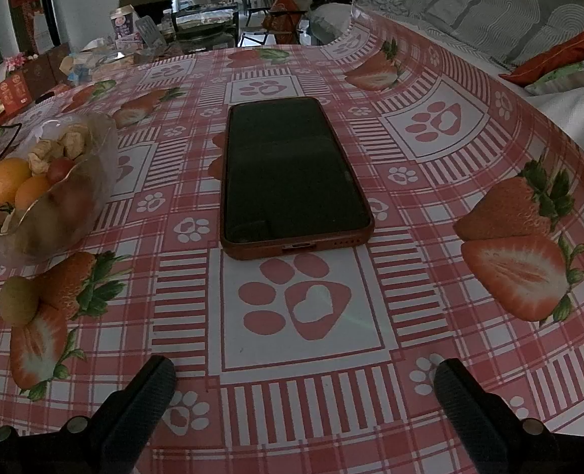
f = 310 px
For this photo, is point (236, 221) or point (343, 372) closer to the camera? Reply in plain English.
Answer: Point (343, 372) is closest.
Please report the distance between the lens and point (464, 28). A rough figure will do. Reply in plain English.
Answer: It's roughly 1148 mm from the lens.
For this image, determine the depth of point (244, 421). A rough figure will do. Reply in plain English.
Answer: Estimated at 94 mm.
